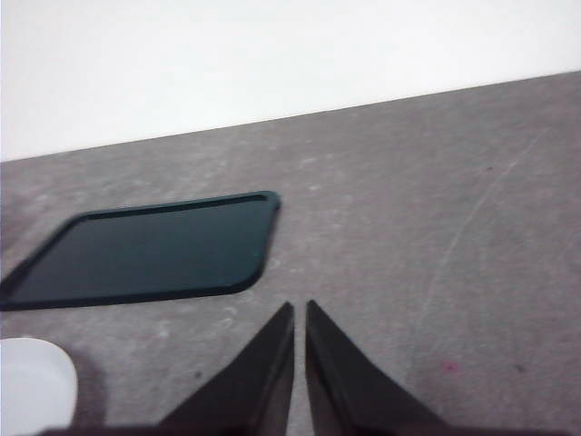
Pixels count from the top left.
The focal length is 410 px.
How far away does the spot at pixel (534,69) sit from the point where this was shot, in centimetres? ~64.0 cm
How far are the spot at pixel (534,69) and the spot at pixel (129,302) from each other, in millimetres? ~661 mm
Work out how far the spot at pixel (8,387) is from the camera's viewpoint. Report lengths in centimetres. ~28.7 cm
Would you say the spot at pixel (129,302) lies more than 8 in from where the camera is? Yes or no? yes
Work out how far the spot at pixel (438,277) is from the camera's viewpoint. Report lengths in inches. ~12.1 in
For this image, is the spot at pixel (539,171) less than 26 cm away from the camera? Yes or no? no
